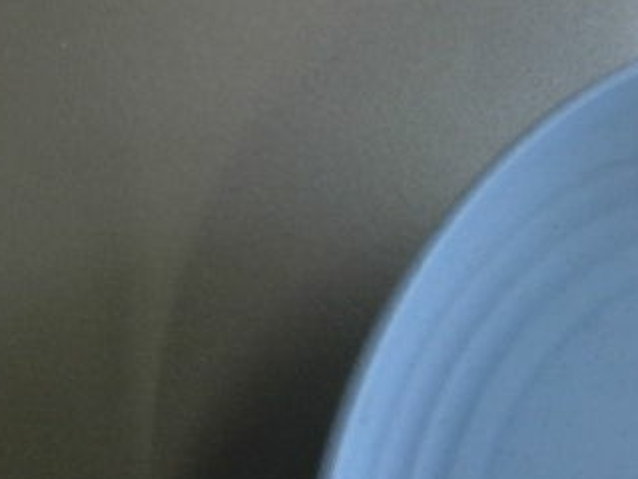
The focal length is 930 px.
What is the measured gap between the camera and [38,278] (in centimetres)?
16.8

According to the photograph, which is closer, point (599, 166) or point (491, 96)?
point (599, 166)

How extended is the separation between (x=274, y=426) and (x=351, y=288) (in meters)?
0.034

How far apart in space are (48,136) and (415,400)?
0.277 ft

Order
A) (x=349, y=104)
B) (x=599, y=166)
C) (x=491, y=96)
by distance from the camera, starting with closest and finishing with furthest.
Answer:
(x=599, y=166) < (x=349, y=104) < (x=491, y=96)

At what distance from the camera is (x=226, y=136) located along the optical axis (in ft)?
0.631

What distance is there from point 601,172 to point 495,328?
0.037 meters

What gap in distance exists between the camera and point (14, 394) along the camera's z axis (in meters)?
0.163

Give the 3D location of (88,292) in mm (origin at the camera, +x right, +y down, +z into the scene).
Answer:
(-43, 10, 172)

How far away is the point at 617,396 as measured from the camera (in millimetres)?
207

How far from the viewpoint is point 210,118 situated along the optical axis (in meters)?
0.191

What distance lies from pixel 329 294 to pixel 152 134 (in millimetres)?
50

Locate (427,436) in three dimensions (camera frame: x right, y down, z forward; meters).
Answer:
(0.020, 0.036, 0.178)

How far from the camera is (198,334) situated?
0.182m

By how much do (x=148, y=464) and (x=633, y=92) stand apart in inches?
4.48

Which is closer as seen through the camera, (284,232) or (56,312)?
(56,312)

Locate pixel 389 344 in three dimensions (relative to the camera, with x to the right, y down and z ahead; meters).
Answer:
(0.012, 0.017, 0.158)

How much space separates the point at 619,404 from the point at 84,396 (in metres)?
0.113

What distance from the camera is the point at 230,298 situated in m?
0.186

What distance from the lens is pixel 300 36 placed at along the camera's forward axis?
0.676 feet

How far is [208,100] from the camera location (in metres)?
0.192

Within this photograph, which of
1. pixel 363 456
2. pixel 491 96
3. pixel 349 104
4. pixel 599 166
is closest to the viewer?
pixel 363 456

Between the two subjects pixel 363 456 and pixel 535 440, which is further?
pixel 535 440
